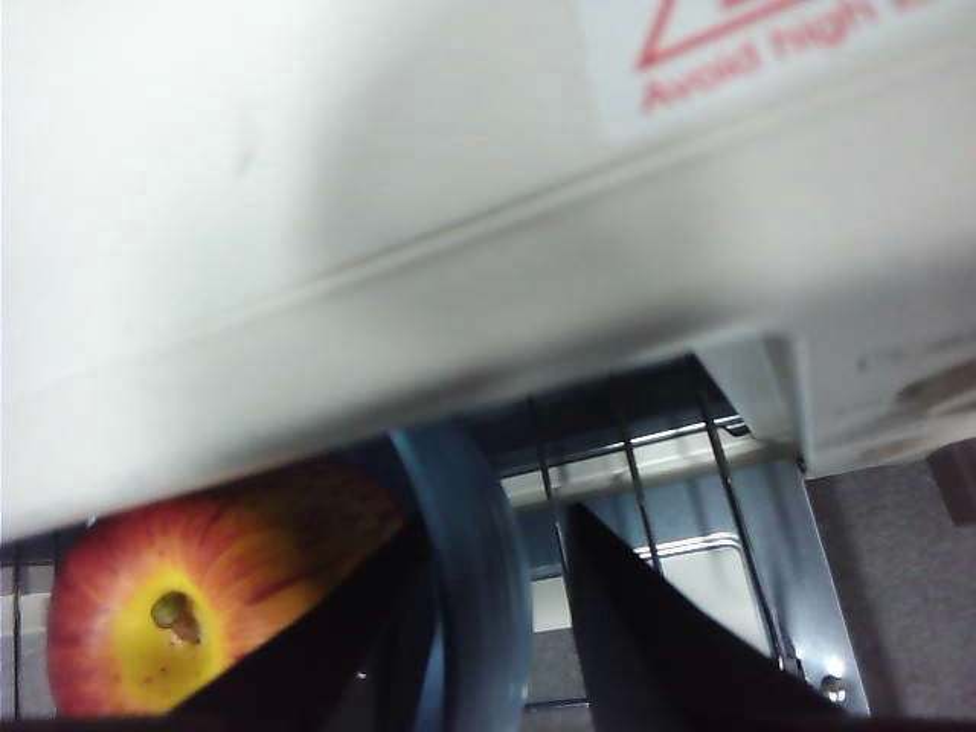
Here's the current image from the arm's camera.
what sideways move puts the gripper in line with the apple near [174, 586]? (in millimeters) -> 58 millimeters left
